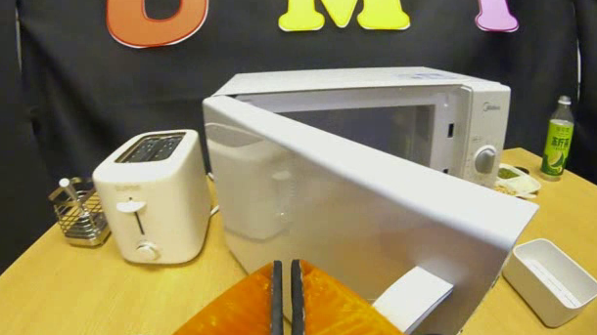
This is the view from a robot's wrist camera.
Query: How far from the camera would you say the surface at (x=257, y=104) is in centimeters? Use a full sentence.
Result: Along the camera's viewing axis, the surface at (x=257, y=104) is 33.4 centimeters out.
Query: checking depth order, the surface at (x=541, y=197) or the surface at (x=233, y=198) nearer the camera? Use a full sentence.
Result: Of the surface at (x=541, y=197) and the surface at (x=233, y=198), the lower depth value goes to the surface at (x=233, y=198).
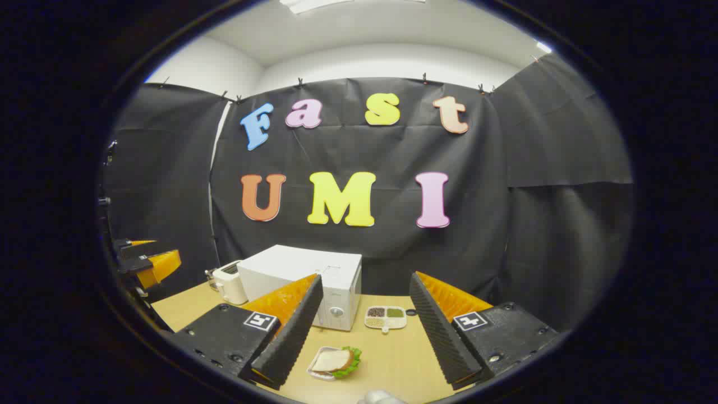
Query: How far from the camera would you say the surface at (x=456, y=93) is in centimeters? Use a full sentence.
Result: Along the camera's viewing axis, the surface at (x=456, y=93) is 80.6 centimeters out.
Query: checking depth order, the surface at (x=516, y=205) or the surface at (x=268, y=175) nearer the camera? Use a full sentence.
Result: Of the surface at (x=516, y=205) and the surface at (x=268, y=175), the lower depth value goes to the surface at (x=516, y=205).
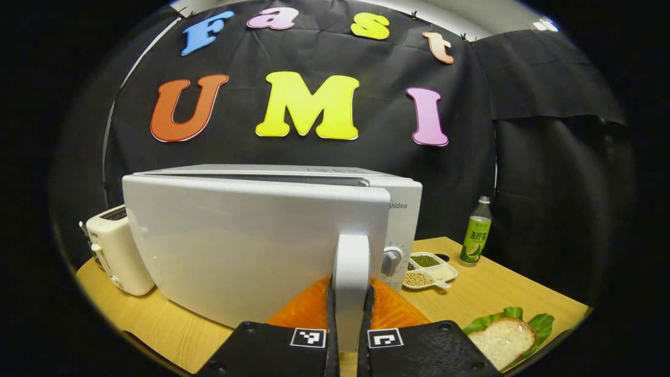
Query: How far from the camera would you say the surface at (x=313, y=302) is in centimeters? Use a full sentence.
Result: Along the camera's viewing axis, the surface at (x=313, y=302) is 9.0 centimeters out.
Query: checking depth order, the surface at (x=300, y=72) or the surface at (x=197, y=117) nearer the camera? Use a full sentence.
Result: Of the surface at (x=300, y=72) and the surface at (x=197, y=117), the lower depth value goes to the surface at (x=197, y=117).
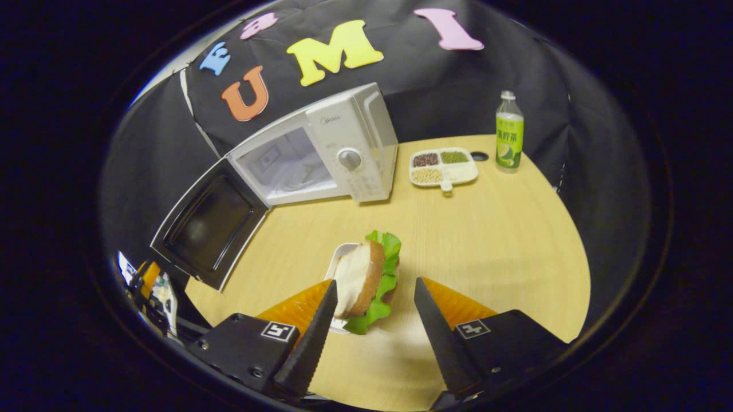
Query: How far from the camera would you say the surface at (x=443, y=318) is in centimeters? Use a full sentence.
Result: Along the camera's viewing axis, the surface at (x=443, y=318) is 8.1 centimeters out.
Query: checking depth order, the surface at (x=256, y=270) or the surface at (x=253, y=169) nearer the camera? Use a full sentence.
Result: Of the surface at (x=256, y=270) and the surface at (x=253, y=169), the lower depth value goes to the surface at (x=256, y=270).
